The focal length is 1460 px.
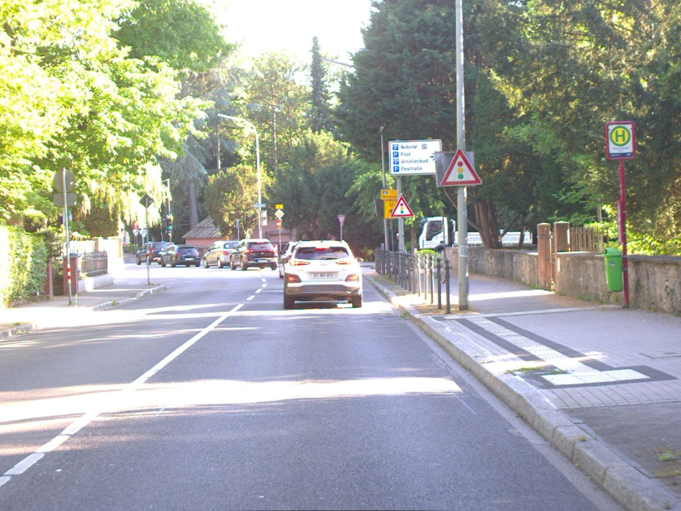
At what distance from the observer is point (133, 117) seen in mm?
46648

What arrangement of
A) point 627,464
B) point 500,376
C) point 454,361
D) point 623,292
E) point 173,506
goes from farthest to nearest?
point 623,292 > point 454,361 > point 500,376 > point 627,464 > point 173,506

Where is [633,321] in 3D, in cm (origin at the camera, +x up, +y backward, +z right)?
(-101, -2247, 452)

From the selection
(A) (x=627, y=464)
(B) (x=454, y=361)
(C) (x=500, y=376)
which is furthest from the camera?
(B) (x=454, y=361)

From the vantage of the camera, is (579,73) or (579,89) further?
(579,89)

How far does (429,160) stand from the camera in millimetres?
51405

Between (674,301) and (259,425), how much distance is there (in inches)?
462

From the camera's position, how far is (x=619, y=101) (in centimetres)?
2872

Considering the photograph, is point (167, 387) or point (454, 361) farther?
point (454, 361)

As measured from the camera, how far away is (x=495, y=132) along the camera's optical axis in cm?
5111

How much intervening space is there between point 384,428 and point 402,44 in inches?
1790

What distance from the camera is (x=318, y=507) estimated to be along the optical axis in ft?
28.0

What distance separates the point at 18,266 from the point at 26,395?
20.0 metres

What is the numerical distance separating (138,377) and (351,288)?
53.3ft

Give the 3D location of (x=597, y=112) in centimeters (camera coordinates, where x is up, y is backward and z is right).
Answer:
(293, -3009, 531)

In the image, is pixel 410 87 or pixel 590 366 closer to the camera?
pixel 590 366

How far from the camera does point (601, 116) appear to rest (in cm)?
3026

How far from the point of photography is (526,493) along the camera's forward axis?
911cm

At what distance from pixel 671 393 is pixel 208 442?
4168mm

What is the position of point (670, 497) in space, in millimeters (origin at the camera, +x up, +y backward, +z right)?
(-1366, -8306, 1880)

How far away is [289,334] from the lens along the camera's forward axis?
24853mm

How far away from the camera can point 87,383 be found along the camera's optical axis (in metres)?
17.2

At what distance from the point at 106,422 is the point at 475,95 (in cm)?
4665
